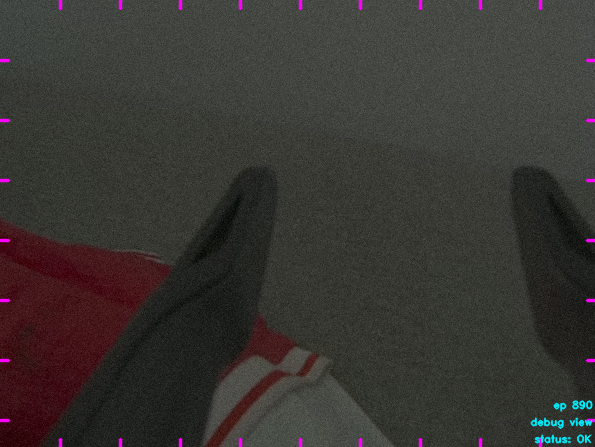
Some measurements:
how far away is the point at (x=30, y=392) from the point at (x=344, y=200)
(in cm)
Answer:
19.0cm
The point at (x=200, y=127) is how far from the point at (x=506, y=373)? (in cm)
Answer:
26.5cm
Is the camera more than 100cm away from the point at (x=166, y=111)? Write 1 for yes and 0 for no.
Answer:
0
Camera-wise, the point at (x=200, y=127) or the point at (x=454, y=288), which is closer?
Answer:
The point at (x=454, y=288)
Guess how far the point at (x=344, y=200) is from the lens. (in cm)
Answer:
34.4cm
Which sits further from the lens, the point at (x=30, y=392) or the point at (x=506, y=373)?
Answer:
The point at (x=506, y=373)
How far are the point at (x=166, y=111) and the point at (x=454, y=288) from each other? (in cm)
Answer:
25.5cm
